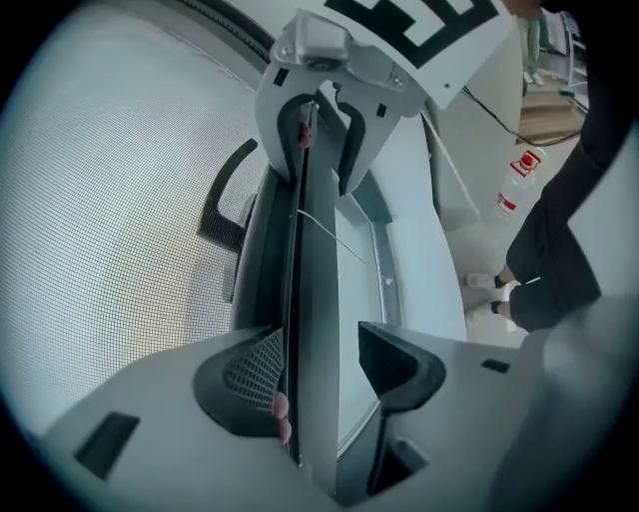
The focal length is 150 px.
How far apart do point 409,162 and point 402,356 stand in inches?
27.23

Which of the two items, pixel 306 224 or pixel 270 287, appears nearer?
pixel 270 287

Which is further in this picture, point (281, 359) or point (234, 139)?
point (234, 139)

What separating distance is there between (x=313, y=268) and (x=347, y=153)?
4.27 inches

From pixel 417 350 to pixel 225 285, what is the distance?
0.155 metres

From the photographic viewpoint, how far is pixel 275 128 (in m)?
0.097

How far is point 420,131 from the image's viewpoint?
370 millimetres

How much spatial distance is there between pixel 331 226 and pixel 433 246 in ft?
2.494

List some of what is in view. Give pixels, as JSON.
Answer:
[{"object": "bottle", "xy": [514, 185]}]

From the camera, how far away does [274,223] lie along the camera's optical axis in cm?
11.1

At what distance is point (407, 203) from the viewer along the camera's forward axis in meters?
0.711

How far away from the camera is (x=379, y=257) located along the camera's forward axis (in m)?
0.756

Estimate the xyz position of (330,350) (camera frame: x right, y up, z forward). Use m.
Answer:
(0.010, -0.087, 0.121)

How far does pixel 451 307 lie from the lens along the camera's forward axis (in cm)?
53.1

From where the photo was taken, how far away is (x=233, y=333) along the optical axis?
61mm

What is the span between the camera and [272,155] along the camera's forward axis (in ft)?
0.385

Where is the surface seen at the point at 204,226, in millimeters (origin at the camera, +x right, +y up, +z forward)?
(-101, 24, 112)

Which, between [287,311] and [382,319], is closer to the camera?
[287,311]
